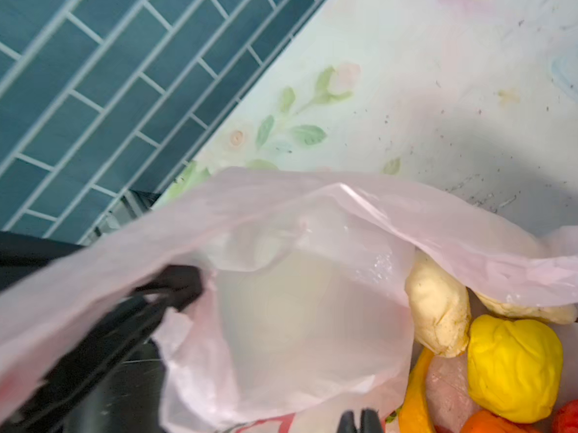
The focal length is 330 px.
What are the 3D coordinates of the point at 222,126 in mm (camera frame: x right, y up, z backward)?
(-90, 121, -522)

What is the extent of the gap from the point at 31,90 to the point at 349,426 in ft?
1.617

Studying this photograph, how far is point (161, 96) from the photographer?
502mm

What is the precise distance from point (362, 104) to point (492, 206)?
0.196 m

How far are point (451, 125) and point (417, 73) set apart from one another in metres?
0.081

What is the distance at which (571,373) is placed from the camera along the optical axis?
0.210 m

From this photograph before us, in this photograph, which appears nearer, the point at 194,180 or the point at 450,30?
the point at 450,30

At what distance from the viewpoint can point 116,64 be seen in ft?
1.503

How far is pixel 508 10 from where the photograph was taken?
341mm

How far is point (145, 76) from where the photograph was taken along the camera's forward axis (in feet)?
1.575

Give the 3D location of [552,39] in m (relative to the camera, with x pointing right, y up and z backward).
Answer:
(0.272, 0.172, -0.304)

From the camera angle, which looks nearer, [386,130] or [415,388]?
[415,388]

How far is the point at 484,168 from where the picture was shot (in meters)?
0.300

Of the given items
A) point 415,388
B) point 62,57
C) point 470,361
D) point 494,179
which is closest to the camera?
point 470,361

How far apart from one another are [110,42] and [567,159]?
1.658 ft

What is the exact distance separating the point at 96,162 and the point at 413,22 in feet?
1.491

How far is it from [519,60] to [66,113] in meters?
0.523

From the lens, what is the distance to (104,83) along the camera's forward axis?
0.464m

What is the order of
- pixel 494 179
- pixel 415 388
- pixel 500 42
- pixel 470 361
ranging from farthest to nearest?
pixel 500 42 → pixel 494 179 → pixel 415 388 → pixel 470 361

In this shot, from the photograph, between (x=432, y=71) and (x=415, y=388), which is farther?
(x=432, y=71)

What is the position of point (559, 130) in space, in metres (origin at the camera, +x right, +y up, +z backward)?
(0.255, 0.078, -0.273)

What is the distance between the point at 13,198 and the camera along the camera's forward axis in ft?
1.623

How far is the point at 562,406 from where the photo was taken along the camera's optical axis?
0.208m
